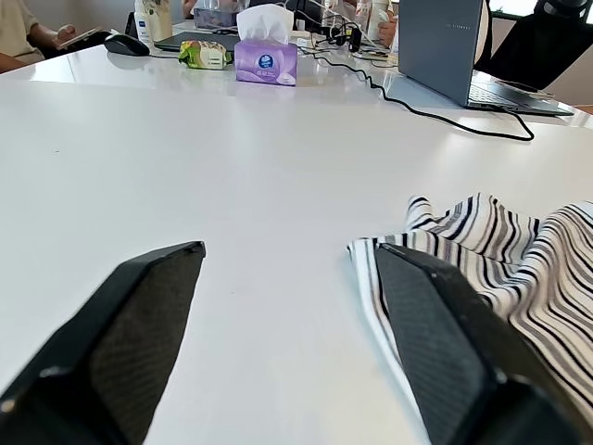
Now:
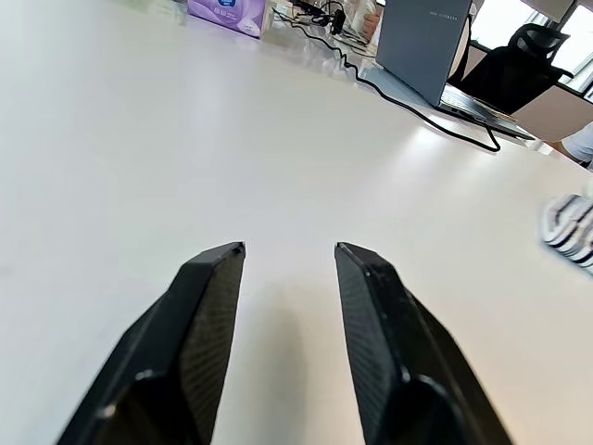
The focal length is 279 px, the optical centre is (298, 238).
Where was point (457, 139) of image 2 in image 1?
[488, 137]
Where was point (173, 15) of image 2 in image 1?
[222, 81]
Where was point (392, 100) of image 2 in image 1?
[420, 113]
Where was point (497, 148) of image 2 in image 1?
[531, 137]
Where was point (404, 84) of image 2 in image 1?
[430, 89]
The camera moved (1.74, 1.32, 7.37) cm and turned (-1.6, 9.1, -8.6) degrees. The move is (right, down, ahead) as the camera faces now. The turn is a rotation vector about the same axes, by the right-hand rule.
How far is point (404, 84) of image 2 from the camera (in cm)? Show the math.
Same point in image 1: (430, 89)
Lens distortion: small
Corrected for the turn = (430, 89) rotated by (1.6, -9.1, 8.6) degrees = (400, 106)
Disparity in y = 106 - 84 = 22 px
Pixels from centre = 106 - 238 = -132 px
Depth = (focal length * move down - pixels from centre * move ahead) / disparity = (279 * 1.32 - (-132) * 7.37) / 22 = (368.28 - (-972.84)) / 22 = 1341.12 / 22 = 61.0 cm
